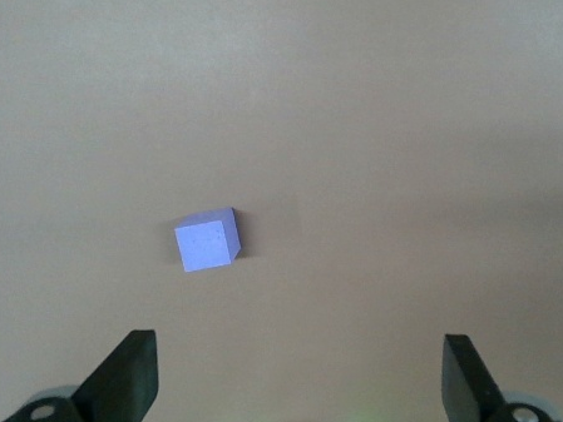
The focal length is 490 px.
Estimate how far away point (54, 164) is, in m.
0.65
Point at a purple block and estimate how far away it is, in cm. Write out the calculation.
Location: (206, 241)
Opposite edges: (178, 247), (238, 234)
Size in the image = sqrt((238 - 178)^2 + (247 - 234)^2) = 61 px
Physical size ≈ 7.8 cm
Depth = focal length * physical size / size in the image = 490 * 7.8 / 61 = 62.7 cm
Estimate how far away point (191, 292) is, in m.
0.68
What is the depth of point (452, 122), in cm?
62.7
